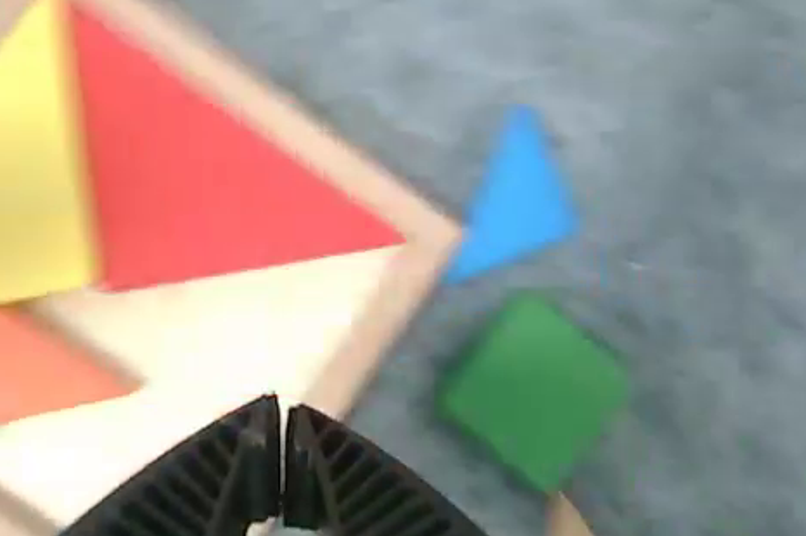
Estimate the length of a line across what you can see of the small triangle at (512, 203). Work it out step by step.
Real span ≈ 2.5 cm
Endpoints: (476, 190), (575, 227)
Apparent span = √((575 - 476)² + (227 - 190)²) = 106 px
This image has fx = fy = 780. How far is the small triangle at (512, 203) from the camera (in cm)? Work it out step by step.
Depth = focal length · real span / apparent span = 780 · 2.5 / 106 = 18.4 cm
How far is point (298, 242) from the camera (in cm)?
18.0
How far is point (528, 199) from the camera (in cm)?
18.5
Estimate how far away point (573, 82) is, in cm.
19.5
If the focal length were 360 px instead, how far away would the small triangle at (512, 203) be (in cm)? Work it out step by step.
Depth = focal length · real span / apparent span = 360 · 2.5 / 106 = 8.5 cm
